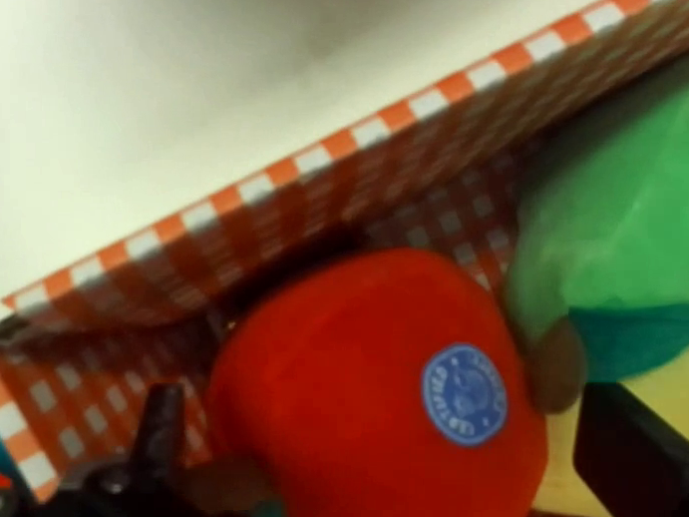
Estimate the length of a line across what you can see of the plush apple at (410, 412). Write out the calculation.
Physical span ≈ 6.7 cm
Opposite edges: (269, 473), (522, 364)
Span in pixels = √((522 - 269)² + (473 - 364)²) = 275 px
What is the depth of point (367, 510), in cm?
16.0
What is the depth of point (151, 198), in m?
0.22
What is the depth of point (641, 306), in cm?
17.0
